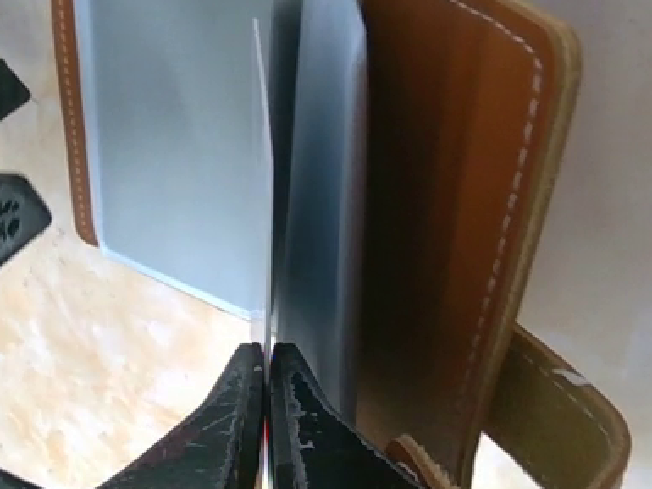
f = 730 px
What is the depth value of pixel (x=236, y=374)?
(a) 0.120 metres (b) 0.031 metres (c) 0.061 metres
a
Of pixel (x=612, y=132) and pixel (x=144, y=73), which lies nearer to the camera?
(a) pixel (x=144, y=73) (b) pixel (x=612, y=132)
b
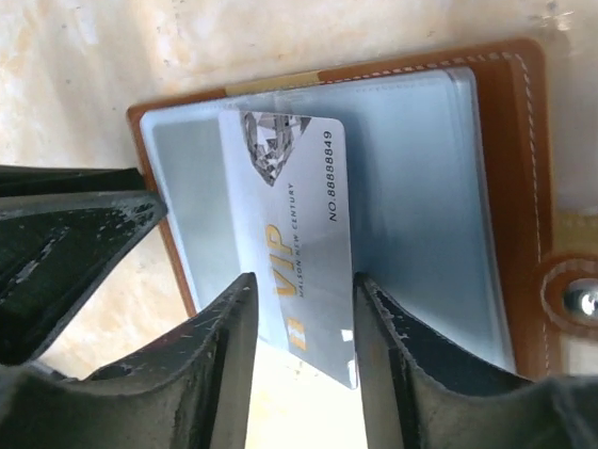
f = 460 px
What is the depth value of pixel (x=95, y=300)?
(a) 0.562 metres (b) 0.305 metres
b
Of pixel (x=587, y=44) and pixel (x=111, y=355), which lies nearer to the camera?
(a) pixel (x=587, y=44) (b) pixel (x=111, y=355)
a
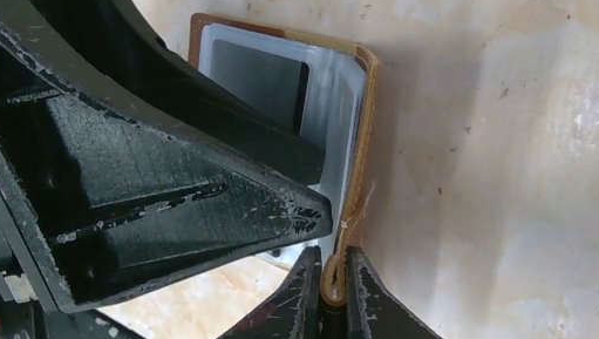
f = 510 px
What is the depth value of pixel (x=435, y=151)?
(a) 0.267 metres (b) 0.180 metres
b
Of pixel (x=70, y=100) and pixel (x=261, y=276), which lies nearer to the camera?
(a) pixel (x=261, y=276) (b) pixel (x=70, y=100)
b
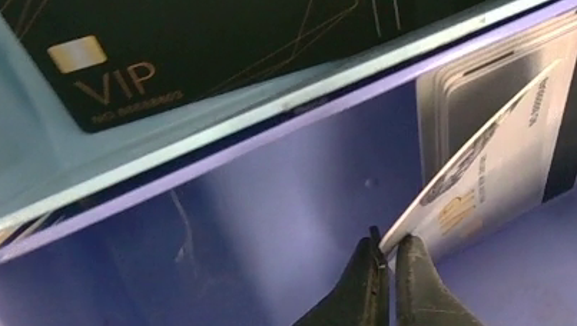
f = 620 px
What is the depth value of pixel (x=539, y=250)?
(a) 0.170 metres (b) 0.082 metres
a
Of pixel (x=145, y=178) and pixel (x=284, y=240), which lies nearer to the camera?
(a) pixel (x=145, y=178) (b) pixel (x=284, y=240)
a
